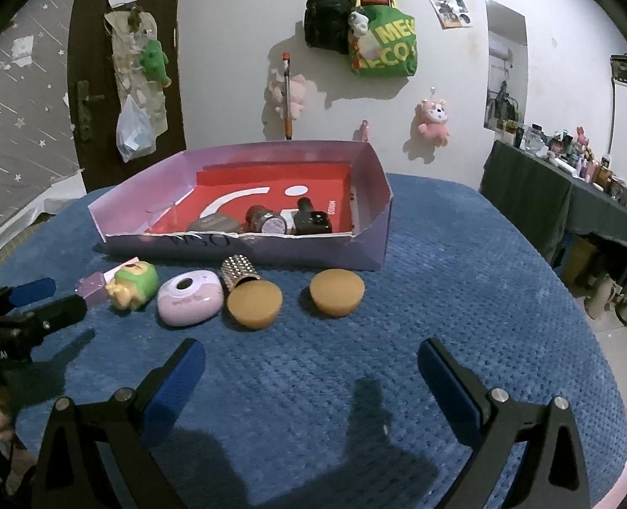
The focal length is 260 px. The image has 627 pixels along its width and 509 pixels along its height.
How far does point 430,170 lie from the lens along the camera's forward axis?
1306 mm

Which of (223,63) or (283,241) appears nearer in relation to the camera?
(283,241)

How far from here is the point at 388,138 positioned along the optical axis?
1.246 m

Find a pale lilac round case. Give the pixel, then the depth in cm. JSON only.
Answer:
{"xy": [190, 298], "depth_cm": 15.8}

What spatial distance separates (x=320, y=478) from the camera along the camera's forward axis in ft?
0.283

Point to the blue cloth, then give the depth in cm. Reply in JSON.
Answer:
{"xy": [457, 311], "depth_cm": 17.1}

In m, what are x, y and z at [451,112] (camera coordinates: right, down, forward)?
(0.744, -0.774, 1.097)

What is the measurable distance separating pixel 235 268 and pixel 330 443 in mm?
134

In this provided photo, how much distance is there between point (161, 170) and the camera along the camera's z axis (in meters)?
0.336

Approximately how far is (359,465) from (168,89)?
1.644 meters

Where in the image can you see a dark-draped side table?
(563, 197)

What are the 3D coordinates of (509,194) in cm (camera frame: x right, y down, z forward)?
(100.1, -31.7, 101.5)

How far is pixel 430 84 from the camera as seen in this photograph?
40.58 inches

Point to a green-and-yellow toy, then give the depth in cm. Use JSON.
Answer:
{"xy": [133, 286], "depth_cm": 16.3}

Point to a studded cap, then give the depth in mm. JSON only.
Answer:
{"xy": [238, 271], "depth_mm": 181}

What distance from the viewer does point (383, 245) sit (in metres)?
0.200

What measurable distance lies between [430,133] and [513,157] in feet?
1.510

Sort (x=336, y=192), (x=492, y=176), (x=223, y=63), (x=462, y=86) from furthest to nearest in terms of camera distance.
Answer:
(x=492, y=176) > (x=223, y=63) > (x=462, y=86) > (x=336, y=192)

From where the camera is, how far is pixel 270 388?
129mm

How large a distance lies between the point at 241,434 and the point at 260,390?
2.9 cm

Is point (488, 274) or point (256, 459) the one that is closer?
point (256, 459)

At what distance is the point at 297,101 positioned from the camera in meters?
1.115

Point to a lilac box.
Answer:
(377,185)
